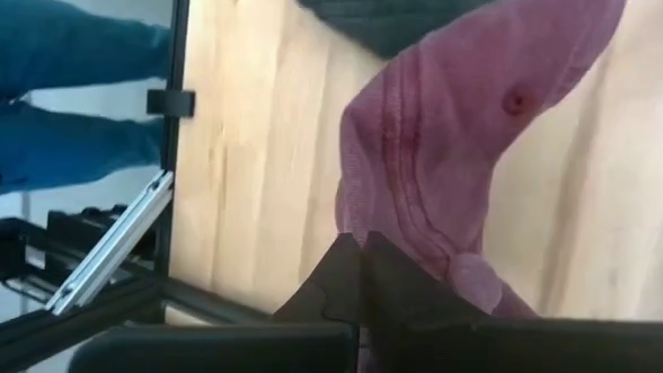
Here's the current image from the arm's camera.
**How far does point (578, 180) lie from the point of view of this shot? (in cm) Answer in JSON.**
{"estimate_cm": 23.4}

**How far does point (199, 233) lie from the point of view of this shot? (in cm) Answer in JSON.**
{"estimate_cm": 35.8}

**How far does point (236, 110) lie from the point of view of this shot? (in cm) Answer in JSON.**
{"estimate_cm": 32.8}

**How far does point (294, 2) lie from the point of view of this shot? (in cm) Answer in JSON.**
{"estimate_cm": 29.7}

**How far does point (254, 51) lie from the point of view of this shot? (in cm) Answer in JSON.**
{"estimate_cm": 31.6}

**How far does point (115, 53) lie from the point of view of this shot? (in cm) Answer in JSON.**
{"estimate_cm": 72.5}

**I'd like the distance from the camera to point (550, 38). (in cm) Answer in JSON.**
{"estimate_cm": 12.8}

